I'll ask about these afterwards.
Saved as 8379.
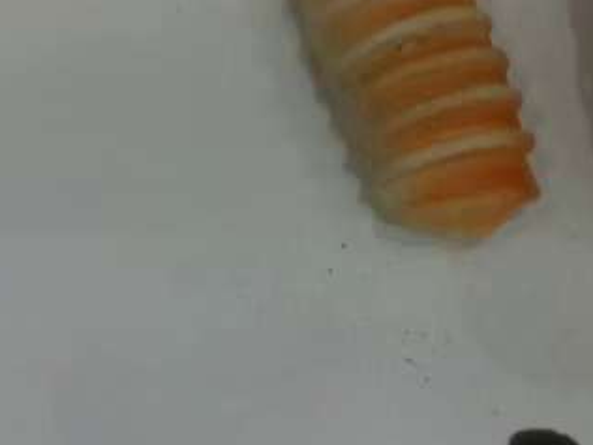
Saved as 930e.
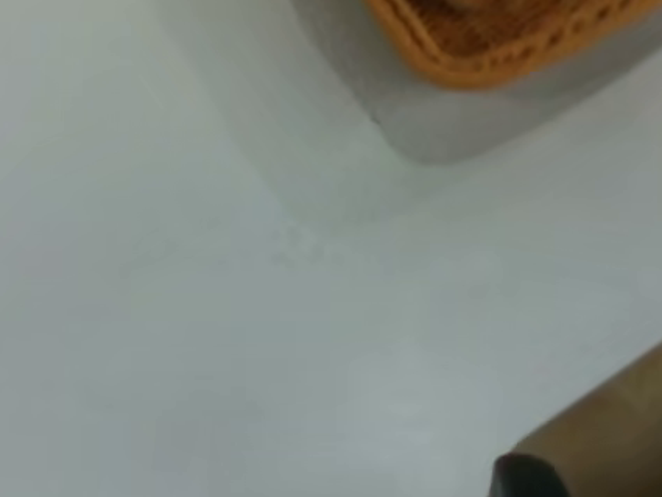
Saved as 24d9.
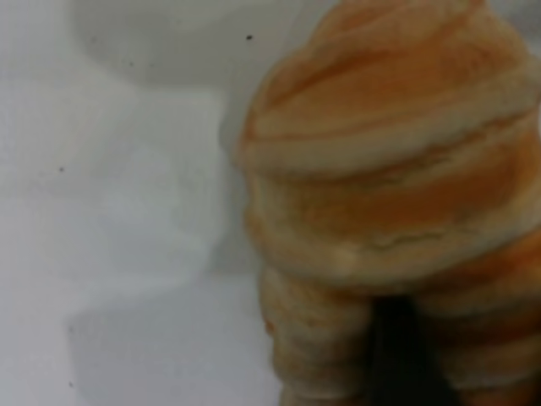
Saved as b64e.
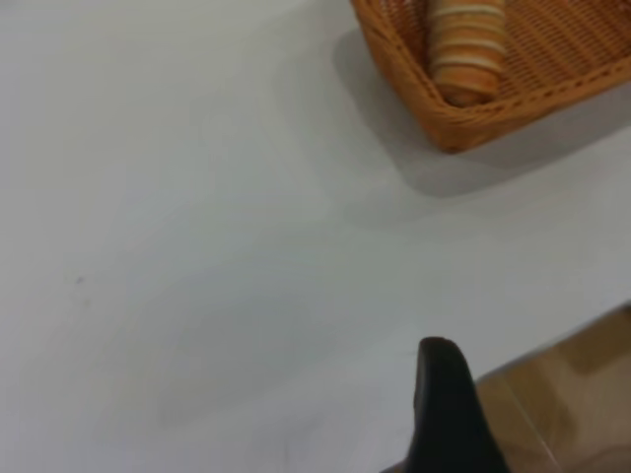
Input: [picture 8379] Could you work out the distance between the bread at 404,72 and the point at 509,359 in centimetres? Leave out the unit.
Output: 10.7
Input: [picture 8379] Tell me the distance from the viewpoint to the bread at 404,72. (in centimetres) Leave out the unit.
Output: 38.8
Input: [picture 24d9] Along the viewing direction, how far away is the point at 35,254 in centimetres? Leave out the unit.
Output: 12.0
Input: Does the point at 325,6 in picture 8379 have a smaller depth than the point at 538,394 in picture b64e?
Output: Yes.
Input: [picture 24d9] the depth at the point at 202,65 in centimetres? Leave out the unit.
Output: 11.5
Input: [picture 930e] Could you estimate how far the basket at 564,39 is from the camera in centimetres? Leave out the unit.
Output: 41.5
